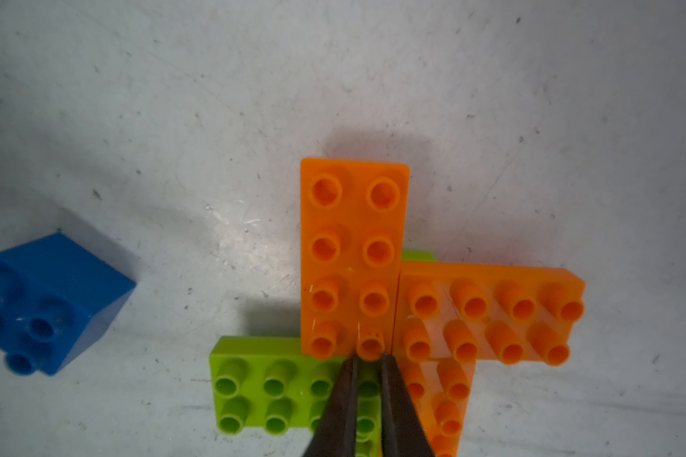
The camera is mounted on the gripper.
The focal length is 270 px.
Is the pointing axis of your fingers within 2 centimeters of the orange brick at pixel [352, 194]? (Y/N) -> N
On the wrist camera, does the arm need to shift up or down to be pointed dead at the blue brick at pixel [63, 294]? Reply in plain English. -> Up, in its own frame.
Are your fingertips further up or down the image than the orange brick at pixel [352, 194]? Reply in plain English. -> The fingertips are further down in the image.
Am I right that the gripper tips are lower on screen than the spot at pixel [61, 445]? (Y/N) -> N.
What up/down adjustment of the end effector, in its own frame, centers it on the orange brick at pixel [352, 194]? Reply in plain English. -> It's 6.0 centimeters up.
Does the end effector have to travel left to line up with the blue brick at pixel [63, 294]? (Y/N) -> Y
